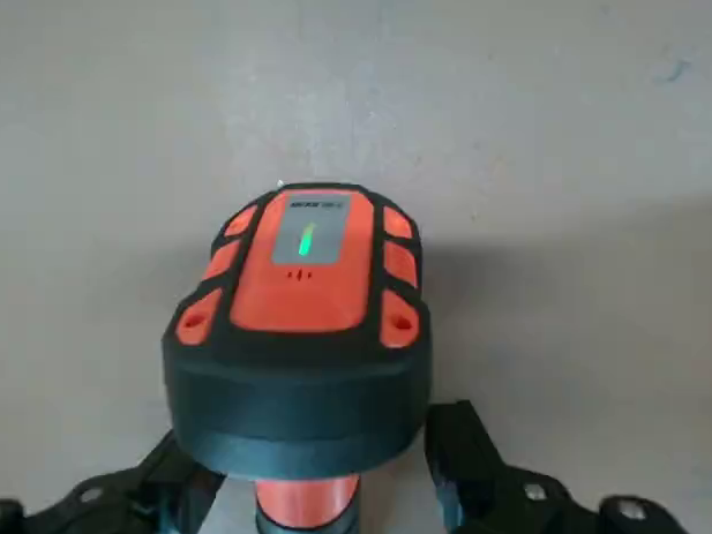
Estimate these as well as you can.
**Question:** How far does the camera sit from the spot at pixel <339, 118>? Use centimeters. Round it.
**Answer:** 18

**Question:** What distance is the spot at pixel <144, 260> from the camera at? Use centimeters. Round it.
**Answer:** 19

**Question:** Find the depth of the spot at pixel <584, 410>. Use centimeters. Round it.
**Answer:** 19

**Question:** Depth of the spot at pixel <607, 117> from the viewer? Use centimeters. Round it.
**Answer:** 18

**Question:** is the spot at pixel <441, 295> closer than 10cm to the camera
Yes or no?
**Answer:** no

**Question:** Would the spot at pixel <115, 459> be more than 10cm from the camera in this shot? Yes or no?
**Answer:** yes

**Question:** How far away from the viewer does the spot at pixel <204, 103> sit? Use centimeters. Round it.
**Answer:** 18

